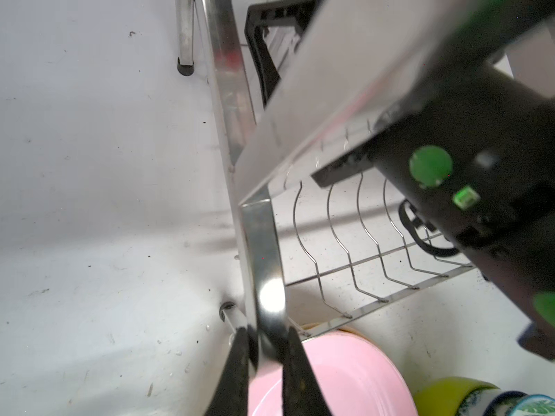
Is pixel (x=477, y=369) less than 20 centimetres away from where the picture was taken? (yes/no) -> no
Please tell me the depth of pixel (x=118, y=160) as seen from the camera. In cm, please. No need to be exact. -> roughly 19 centimetres
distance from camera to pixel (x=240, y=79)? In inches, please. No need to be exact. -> roughly 3 inches
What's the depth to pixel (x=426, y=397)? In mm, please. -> roughly 243 millimetres
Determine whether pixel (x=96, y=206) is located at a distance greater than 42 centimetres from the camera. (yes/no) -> no
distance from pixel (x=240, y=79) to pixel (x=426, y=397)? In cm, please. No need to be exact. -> roughly 31 centimetres
